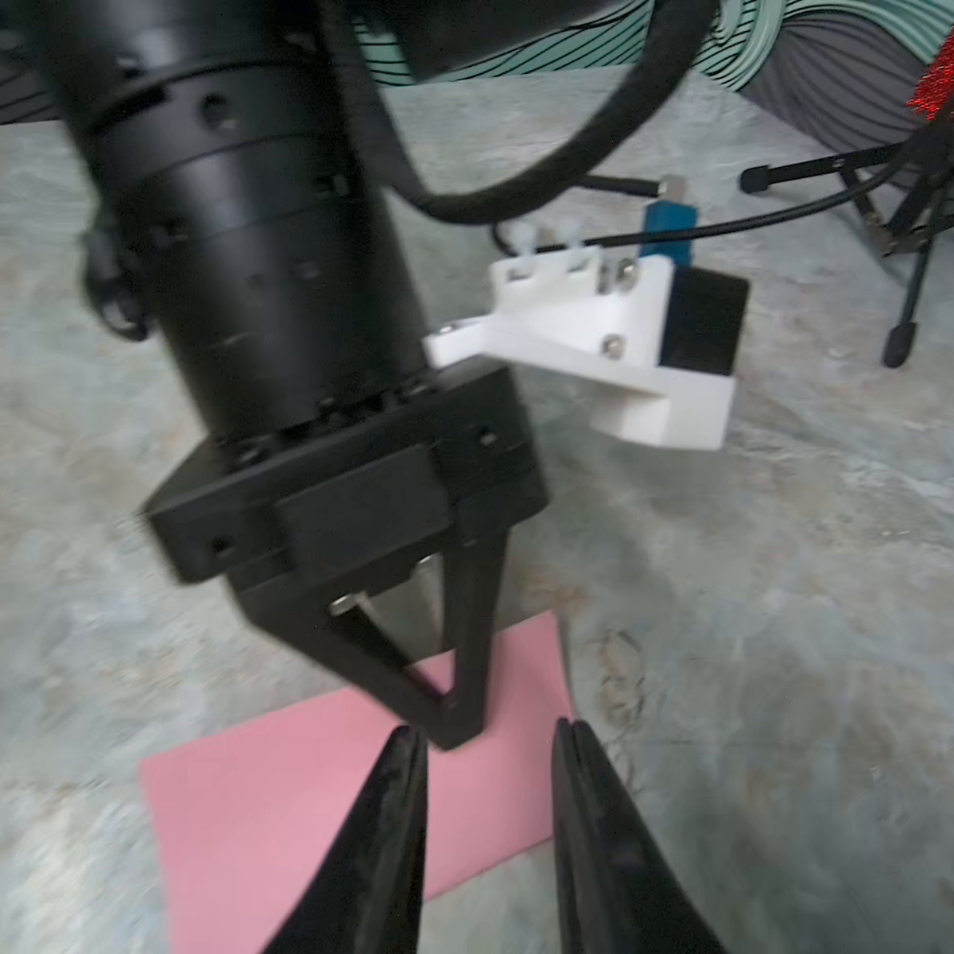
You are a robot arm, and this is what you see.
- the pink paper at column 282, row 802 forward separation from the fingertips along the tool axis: 33 millimetres
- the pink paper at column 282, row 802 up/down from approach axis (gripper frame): Down by 57 millimetres
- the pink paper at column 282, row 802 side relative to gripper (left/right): Left
